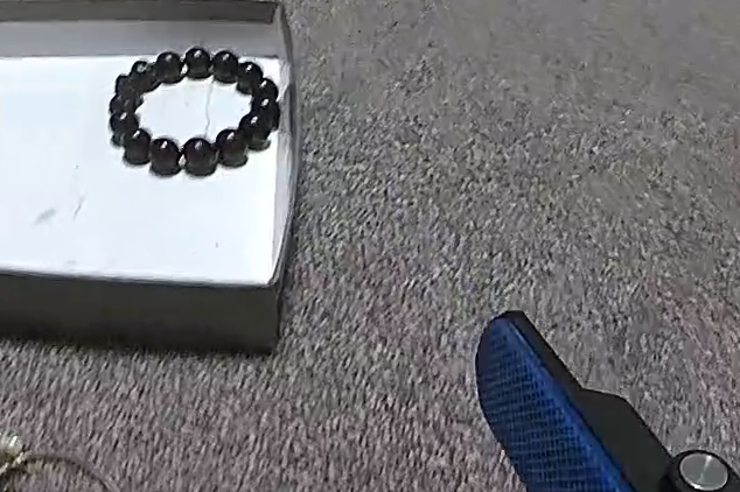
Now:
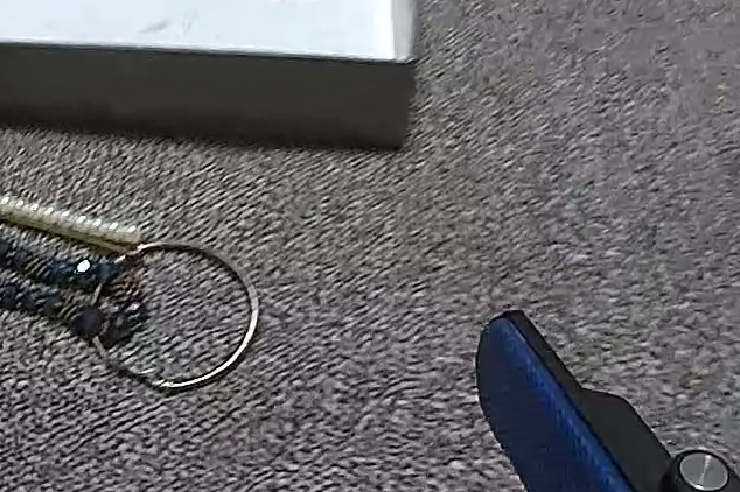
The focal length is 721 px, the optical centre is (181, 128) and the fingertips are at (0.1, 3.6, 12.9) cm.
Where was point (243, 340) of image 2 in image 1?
out of view
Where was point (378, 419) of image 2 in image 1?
out of view
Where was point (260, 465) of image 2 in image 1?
out of view
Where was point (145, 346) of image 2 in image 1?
out of view
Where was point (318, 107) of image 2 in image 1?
[184, 320]
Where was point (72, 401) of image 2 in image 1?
out of view
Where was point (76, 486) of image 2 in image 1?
out of view
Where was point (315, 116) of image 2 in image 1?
[183, 327]
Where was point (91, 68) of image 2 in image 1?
out of view
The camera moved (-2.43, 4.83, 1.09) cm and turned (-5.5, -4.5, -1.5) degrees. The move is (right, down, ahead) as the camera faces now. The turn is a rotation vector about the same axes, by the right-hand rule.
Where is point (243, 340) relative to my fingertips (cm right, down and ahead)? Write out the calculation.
In image 1: out of view, so can't triangulate
Estimated depth ≈ 18.5 cm
Right of the camera ≈ 1.6 cm
Down from the camera ≈ 5.6 cm
Offset = (right, down, depth) - fingertips = (1.6, 5.6, 18.5) - (0.1, 3.6, 12.9) = (1.5, 2.0, 5.6) cm
Would closing now pinch that exact spot? no
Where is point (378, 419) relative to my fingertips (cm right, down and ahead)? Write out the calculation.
In image 1: out of view, so can't triangulate
Estimated depth ≈ 16.6 cm
Right of the camera ≈ 5.0 cm
Down from the camera ≈ 7.3 cm
Offset = (right, down, depth) - fingertips = (5.0, 7.3, 16.6) - (0.1, 3.6, 12.9) = (4.9, 3.7, 3.7) cm
Would closing now pinch that exact spot? no
